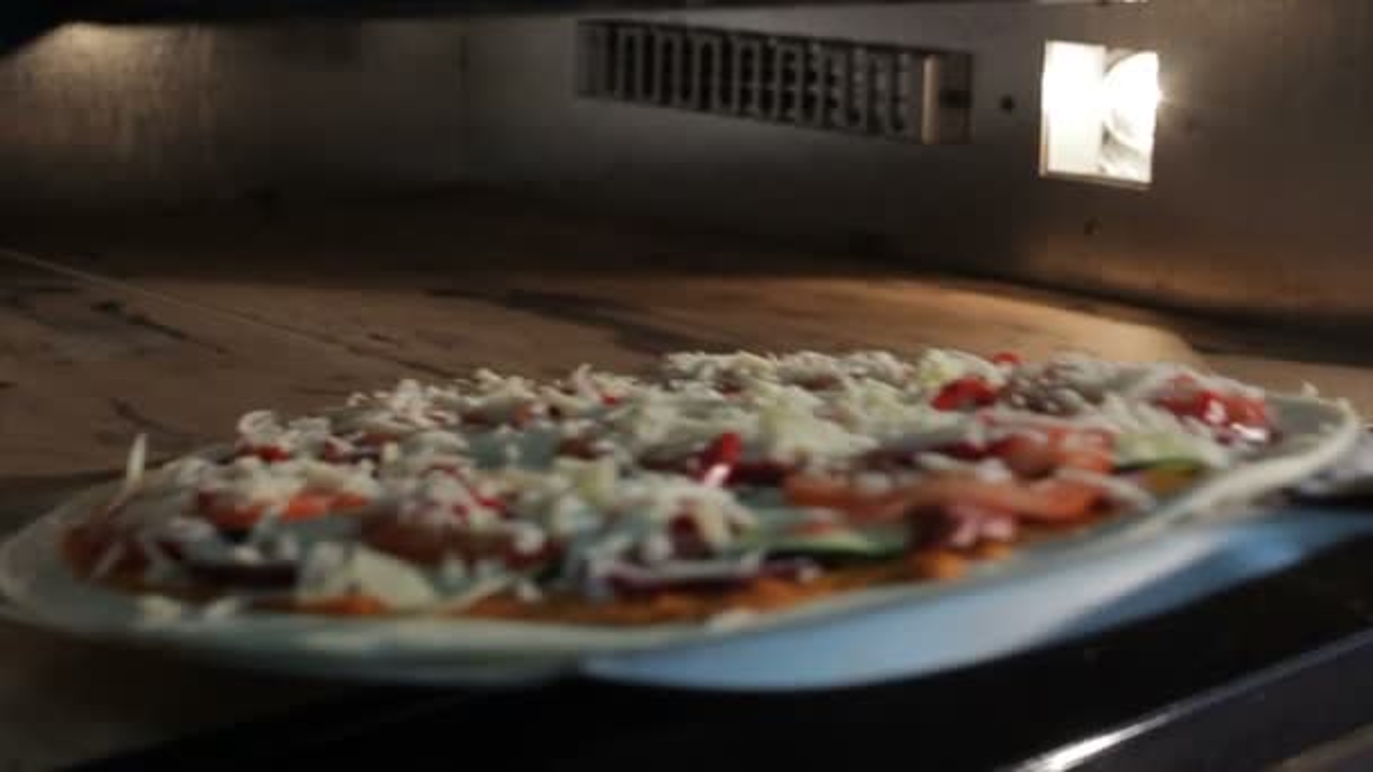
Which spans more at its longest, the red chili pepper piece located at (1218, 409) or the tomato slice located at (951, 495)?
The tomato slice.

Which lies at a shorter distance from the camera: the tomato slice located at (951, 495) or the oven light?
The tomato slice.

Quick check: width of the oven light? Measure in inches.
2.1 inches.

